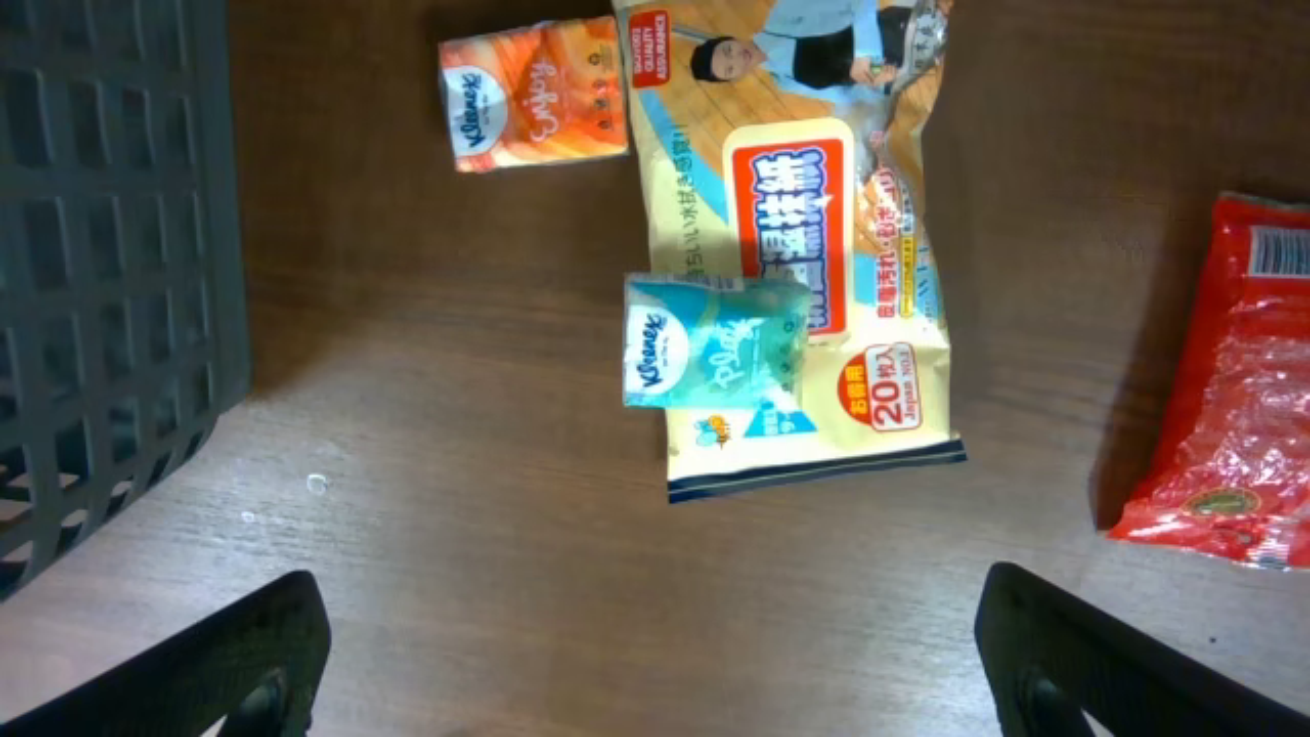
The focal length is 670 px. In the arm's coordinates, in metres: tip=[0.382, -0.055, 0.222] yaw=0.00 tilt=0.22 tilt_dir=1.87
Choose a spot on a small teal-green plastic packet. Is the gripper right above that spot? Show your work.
Small teal-green plastic packet: pixel (717, 330)
Going straight down, the gripper lands at: (683, 348)
Offset right in the picture: about 0.013 m
Offset up in the picture: about 0.007 m
Picture right, in the arm's axes = (cos(yaw), sin(yaw)) = (cos(0.00), sin(0.00)) = (1.000, 0.000)
Picture up, in the arm's axes = (-sin(yaw), cos(yaw)) = (0.000, 1.000)
Move = offset right * picture right + offset up * picture up = 0.013 * (1.000, 0.000) + 0.007 * (0.000, 1.000) = (0.013, 0.007) m
Target = tip + move = (0.382, -0.055) + (0.013, 0.007) = (0.395, -0.048) m
Length of the move = sqrt(0.013^2 + 0.007^2) = 0.015 m
Lined up (within 0.02 m)? 0.015 < 0.02, so yes
